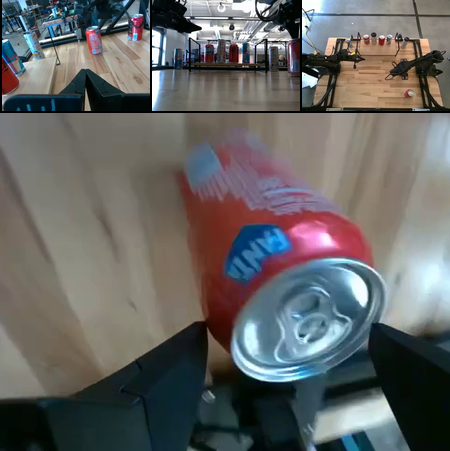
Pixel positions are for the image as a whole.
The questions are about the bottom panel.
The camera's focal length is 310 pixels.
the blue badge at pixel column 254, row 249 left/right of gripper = Left.
